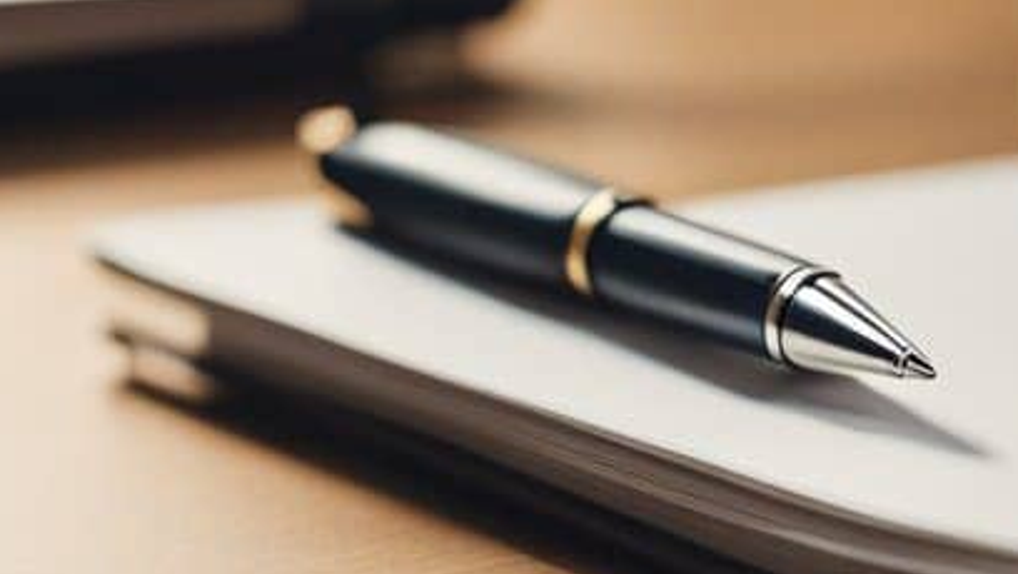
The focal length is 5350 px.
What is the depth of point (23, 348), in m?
0.80
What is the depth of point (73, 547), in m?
0.73
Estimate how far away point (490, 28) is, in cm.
96.6
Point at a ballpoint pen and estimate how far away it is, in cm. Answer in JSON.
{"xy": [600, 243], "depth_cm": 76.0}
